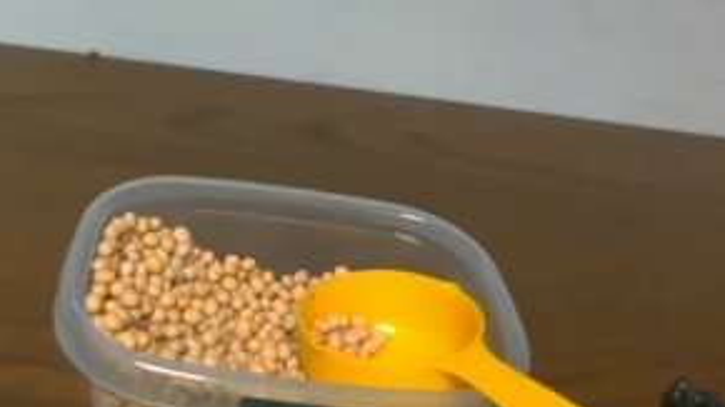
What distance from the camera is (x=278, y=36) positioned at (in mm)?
596

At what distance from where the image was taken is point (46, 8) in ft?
1.82

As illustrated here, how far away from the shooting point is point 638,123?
0.68m

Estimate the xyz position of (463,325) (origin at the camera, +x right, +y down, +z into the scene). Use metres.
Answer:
(0.034, 0.044, 0.300)

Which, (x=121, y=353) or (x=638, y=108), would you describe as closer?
(x=121, y=353)

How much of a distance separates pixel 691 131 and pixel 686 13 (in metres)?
0.10

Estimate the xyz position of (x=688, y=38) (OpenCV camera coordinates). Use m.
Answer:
(0.238, -0.123, 0.649)

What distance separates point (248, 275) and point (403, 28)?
1.099ft

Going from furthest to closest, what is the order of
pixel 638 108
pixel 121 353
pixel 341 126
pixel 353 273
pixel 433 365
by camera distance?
pixel 638 108 > pixel 341 126 > pixel 353 273 > pixel 433 365 > pixel 121 353

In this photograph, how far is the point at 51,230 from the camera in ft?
1.28

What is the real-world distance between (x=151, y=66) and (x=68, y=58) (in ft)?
0.20

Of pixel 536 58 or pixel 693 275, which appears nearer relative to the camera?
pixel 693 275

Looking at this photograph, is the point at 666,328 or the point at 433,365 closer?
the point at 433,365

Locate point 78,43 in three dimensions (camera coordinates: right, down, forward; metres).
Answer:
(-0.209, -0.118, 0.572)

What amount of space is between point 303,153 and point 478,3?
18.5 cm

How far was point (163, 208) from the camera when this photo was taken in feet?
1.03

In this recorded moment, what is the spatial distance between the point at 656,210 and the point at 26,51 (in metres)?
0.45

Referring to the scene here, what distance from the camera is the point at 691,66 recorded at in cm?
66.2

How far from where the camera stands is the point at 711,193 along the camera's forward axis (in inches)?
23.73

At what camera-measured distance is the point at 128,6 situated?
22.21 inches

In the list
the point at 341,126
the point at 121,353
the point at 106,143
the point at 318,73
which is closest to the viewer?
the point at 121,353

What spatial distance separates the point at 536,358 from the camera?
0.40 metres

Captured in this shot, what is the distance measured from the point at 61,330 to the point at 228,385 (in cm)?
5.6
